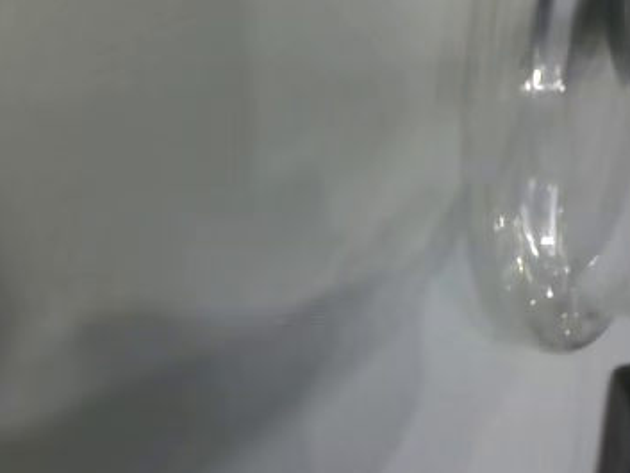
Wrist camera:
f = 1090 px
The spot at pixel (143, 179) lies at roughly 95 millimetres from the camera.
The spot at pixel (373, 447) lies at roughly 146 millimetres from the camera.
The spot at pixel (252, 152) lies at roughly 109 millimetres from the camera.
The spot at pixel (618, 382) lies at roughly 121 millimetres from the camera.
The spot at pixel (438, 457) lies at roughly 166 millimetres from the camera.
